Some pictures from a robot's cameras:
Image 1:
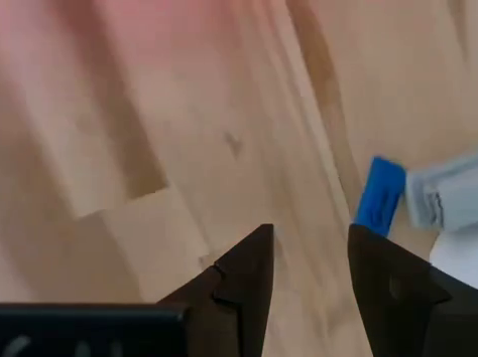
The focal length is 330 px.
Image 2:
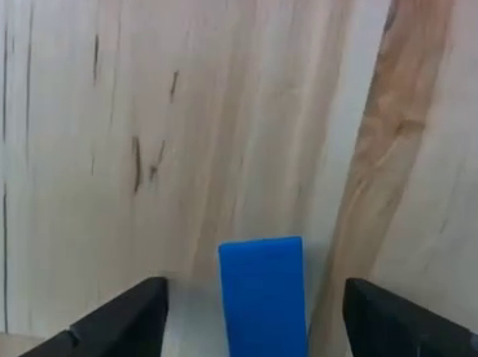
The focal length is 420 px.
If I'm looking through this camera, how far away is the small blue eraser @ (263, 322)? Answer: Roughly 11.0 centimetres.
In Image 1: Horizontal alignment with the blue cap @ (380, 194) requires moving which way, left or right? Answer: Right.
